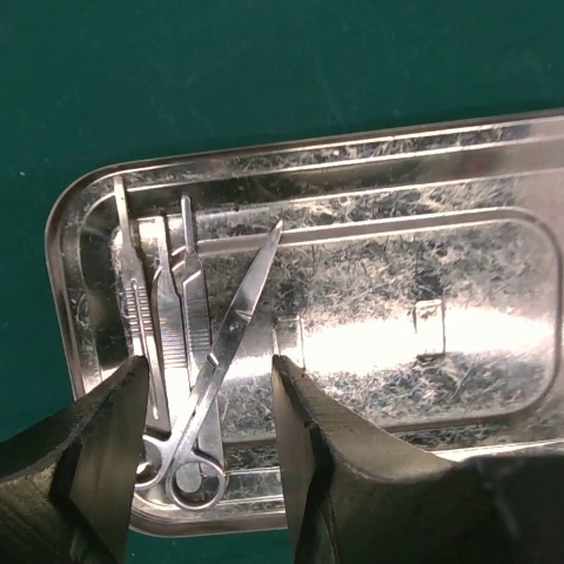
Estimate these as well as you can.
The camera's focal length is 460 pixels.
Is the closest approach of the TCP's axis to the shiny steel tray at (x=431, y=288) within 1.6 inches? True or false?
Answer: false
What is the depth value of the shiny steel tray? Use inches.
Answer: 7.5 inches
